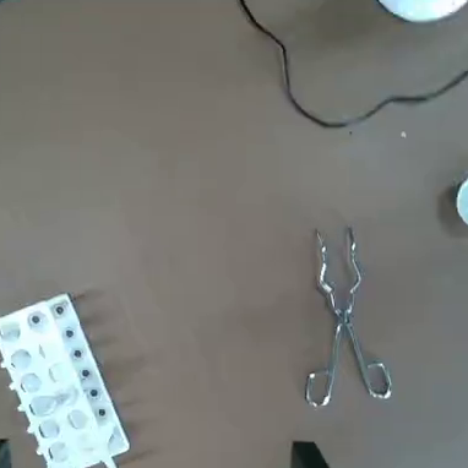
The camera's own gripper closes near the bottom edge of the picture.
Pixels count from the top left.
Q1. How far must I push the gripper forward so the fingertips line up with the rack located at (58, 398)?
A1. 360 millimetres

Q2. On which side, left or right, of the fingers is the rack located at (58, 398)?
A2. Left

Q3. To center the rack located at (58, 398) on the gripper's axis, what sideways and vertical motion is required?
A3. 133 millimetres left and 114 millimetres down

